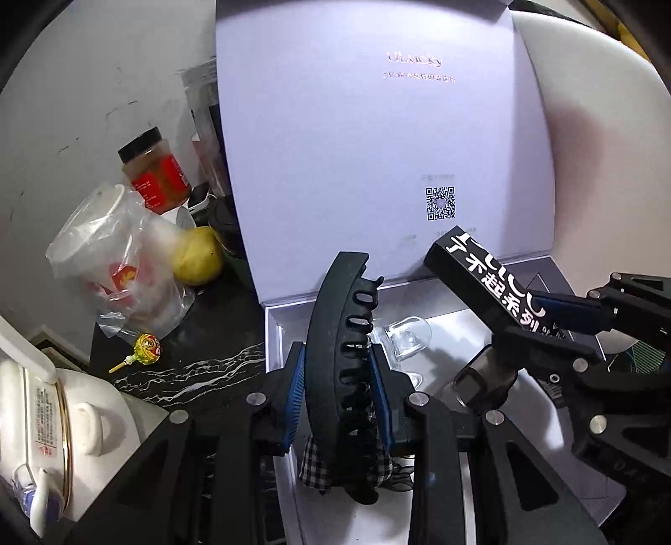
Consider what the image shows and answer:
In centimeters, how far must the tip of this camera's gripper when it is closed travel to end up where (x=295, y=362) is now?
3.3

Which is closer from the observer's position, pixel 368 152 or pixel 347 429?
pixel 347 429

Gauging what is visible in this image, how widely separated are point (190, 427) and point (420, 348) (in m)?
0.156

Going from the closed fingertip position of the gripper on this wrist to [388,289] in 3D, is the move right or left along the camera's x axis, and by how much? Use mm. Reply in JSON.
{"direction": "right", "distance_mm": 33}

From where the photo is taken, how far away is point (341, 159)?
0.120m

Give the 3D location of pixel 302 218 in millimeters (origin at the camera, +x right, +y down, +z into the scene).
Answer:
(-17, -34, 130)

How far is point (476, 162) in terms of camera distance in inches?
4.85

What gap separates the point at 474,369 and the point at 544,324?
0.048 metres

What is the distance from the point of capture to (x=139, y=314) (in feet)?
0.576

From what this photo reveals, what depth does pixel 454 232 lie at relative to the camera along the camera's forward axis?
0.123 meters

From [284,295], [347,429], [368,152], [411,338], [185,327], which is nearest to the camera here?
[347,429]

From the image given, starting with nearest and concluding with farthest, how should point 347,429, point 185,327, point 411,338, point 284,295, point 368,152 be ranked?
point 347,429 < point 368,152 < point 284,295 < point 411,338 < point 185,327

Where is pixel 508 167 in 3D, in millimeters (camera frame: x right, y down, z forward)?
(111, -74, 125)

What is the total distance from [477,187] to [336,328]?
0.116 meters

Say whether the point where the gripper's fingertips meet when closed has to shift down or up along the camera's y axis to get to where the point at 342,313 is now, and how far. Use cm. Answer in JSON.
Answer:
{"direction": "up", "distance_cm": 2.1}

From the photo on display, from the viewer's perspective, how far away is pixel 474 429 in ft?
0.207

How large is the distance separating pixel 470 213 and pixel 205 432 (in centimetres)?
16.7

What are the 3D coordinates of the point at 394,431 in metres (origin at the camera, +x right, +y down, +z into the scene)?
(0.018, 0.045, 0.068)

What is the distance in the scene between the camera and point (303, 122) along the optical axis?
0.111 meters

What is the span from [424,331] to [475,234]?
7.9cm

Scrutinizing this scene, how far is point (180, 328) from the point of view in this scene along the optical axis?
210 millimetres

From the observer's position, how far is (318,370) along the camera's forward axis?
0.105 m

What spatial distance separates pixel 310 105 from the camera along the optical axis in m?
0.108

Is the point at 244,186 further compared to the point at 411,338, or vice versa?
the point at 411,338

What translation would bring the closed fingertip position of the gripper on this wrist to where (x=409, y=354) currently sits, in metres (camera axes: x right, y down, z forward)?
(0.053, 0.015, 0.042)

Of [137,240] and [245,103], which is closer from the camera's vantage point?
[245,103]

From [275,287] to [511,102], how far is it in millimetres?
196
